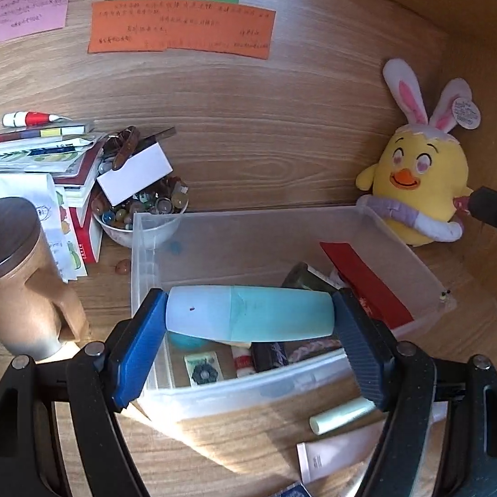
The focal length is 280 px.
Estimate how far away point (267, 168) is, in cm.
38.5
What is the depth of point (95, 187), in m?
0.268
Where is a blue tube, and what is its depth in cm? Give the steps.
Position in the image: (249, 313)
Opposite edges: (250, 285), (250, 343)
Span in pixels = 343 - 285 = 58 px
Physical span ~ 2.4 cm
Depth = focal length * physical span / span in pixels = 280 * 2.4 / 58 = 11.6 cm
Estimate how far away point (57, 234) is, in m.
0.205
